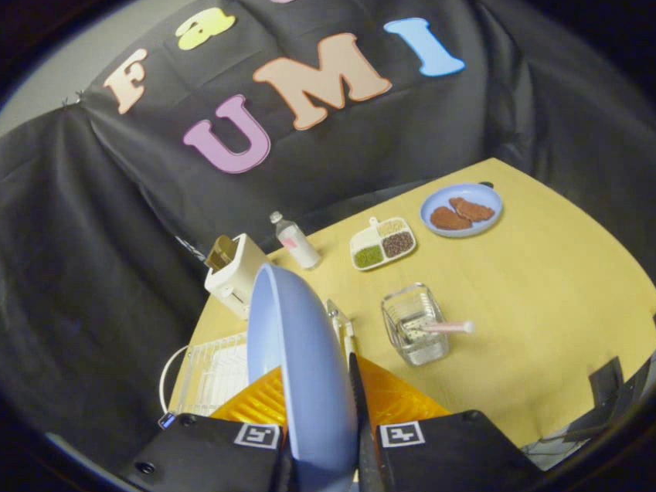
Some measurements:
1. Depth estimate for the rack located at (215,374), please. Give it in centimeters.
50.5 centimeters
2. camera to point (231,118) distance pls
Give it in centimeters.
71.9 centimeters
3. What is the distance between the camera and point (267,223) (centimeters)?
99.2 centimeters
